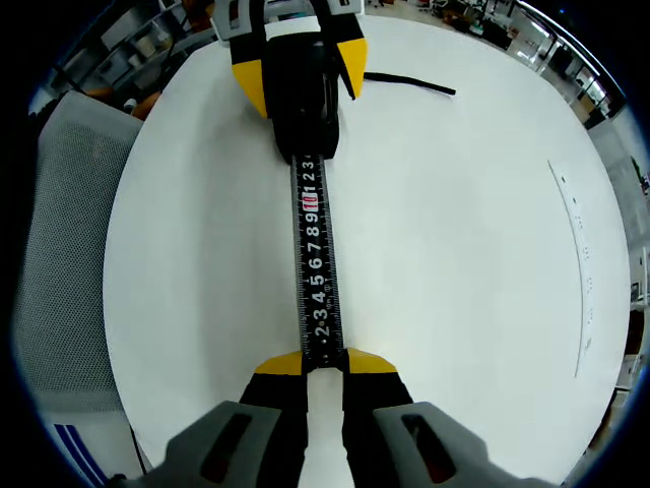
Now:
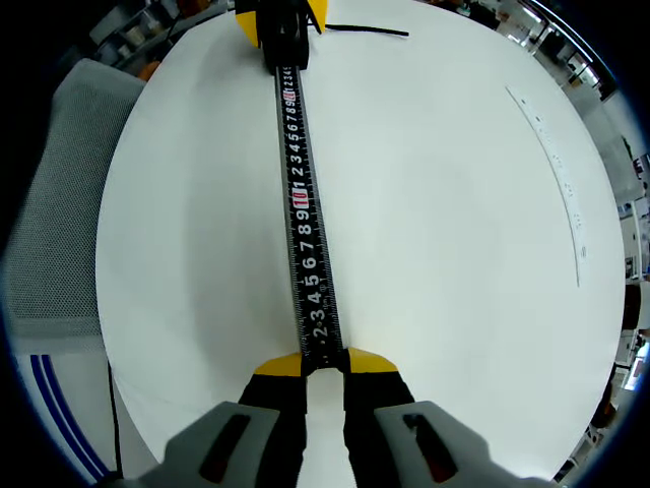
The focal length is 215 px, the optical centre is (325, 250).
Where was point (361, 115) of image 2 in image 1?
[402, 257]
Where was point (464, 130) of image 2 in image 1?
[509, 258]
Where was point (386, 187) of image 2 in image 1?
[417, 358]
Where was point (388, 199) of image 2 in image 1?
[416, 370]
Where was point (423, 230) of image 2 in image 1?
[441, 392]
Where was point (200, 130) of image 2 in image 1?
[201, 245]
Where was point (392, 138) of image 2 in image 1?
[434, 293]
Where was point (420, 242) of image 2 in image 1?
[437, 402]
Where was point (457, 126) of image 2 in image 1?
[503, 254]
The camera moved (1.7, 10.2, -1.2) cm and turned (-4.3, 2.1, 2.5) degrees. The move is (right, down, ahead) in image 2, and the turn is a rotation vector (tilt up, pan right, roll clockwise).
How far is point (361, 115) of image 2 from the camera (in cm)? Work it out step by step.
In image 1: (402, 257)
Lens distortion: too large to triangulate
Estimated depth ~ 14.8 cm
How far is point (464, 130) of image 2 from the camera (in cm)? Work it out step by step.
In image 1: (509, 258)
Lens distortion: too large to triangulate
Estimated depth ~ 14.6 cm
